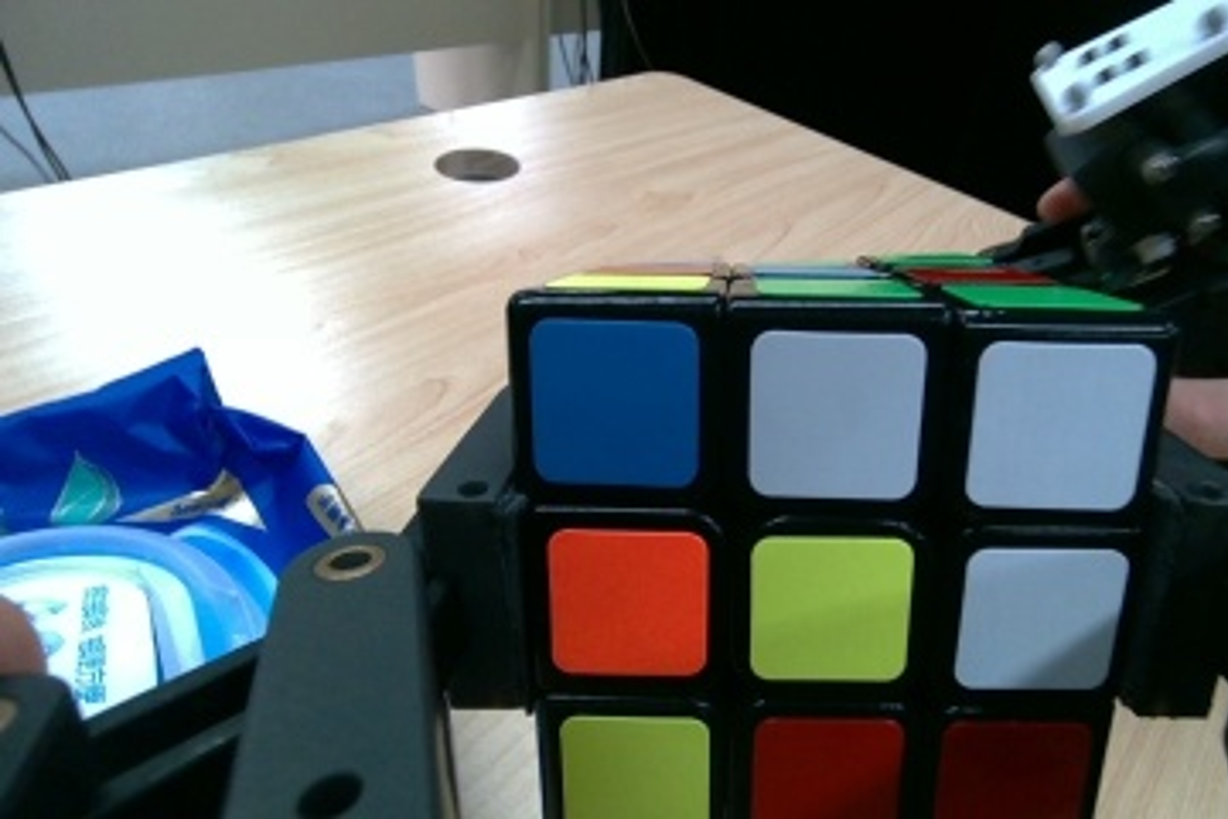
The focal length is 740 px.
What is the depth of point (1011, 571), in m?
0.074
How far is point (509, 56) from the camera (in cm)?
182.0
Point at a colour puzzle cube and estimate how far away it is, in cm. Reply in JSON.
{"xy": [837, 445], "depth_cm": 7.3}
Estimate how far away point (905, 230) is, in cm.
45.7
